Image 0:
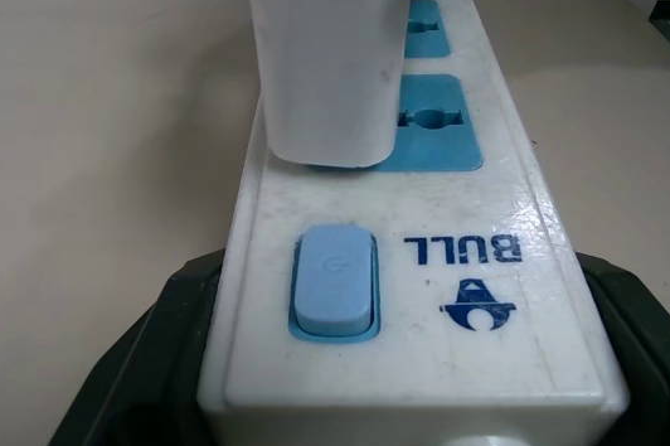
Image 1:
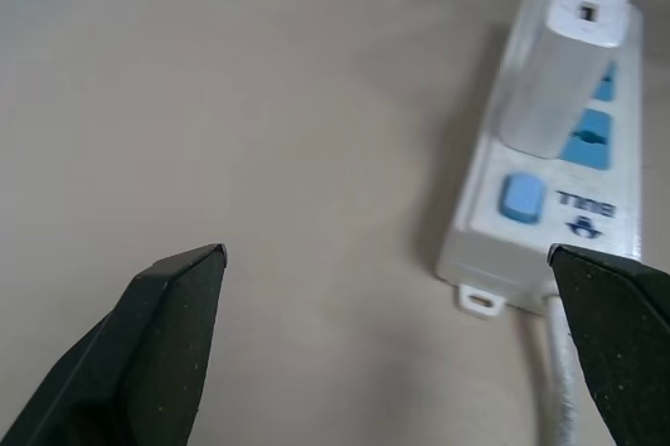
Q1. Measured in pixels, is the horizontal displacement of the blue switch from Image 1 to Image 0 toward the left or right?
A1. left

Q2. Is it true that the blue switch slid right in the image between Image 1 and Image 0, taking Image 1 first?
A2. no

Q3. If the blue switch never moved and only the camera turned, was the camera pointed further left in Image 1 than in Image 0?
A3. yes

